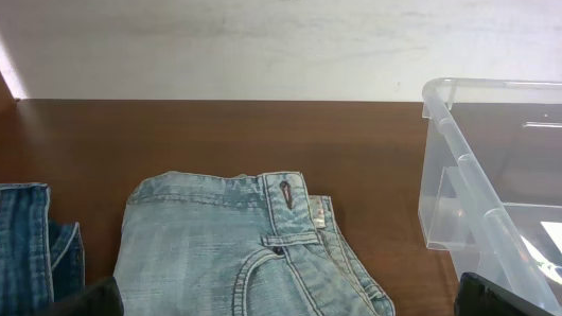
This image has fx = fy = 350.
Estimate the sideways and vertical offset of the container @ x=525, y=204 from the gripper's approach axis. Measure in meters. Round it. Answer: To center the container @ x=525, y=204 on the tool axis, the gripper moves 0.25 meters to the right and 0.12 meters down.
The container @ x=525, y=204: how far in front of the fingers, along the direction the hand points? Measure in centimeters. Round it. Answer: To be level with the container @ x=525, y=204, the gripper must still advance 24 centimeters.
